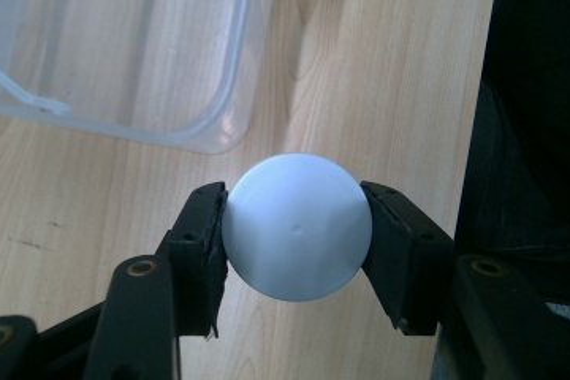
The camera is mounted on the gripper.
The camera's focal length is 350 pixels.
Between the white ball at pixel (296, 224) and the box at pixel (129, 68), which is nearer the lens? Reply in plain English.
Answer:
Looking at the box at pixel (129, 68) and the white ball at pixel (296, 224), the camera sits closer to the white ball.
